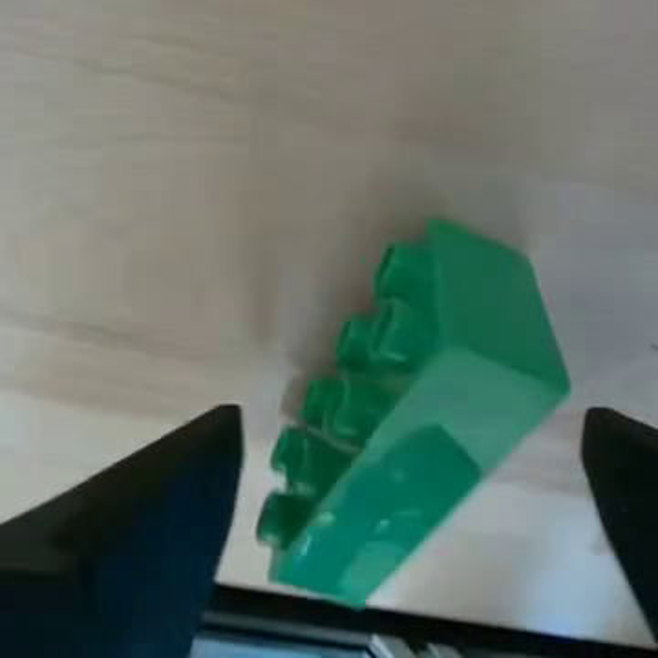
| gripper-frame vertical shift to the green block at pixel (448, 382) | 0.02 meters up |
